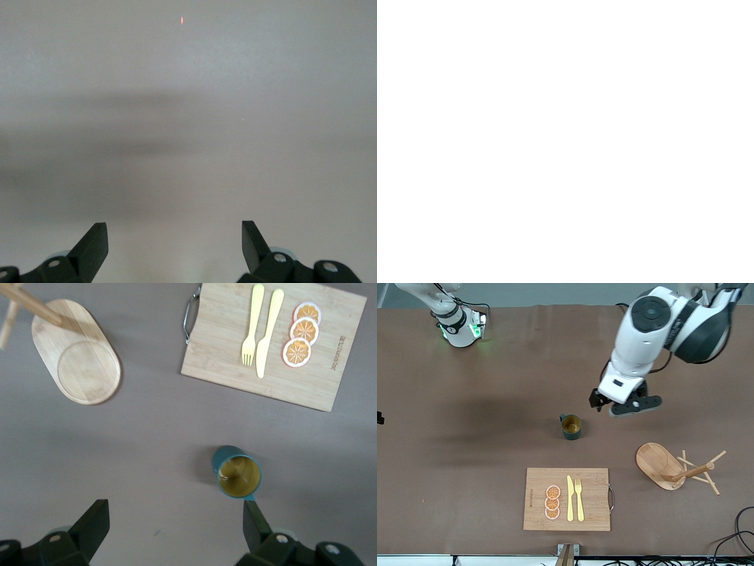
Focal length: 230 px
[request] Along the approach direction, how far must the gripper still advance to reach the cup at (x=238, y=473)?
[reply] Still 335 mm.
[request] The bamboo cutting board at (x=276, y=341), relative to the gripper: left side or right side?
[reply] The answer is right.
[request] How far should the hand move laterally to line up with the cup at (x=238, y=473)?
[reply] Close to 115 mm to the right.
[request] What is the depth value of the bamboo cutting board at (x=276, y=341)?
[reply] The depth is 462 mm.
